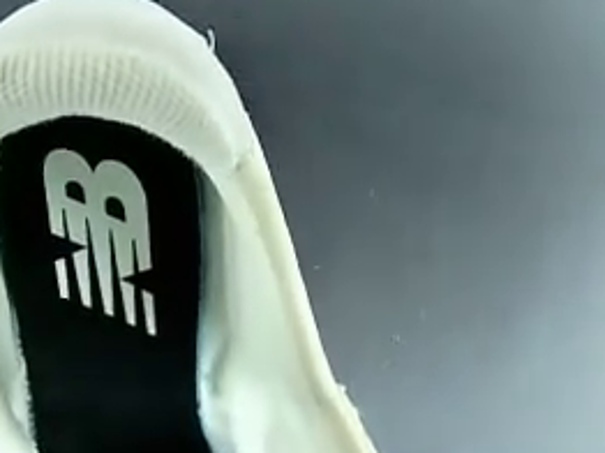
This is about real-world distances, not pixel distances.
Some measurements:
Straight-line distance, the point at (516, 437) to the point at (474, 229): 5.4 inches.
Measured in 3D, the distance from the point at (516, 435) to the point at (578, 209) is 5.3 inches.
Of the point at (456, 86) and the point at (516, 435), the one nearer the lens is the point at (456, 86).
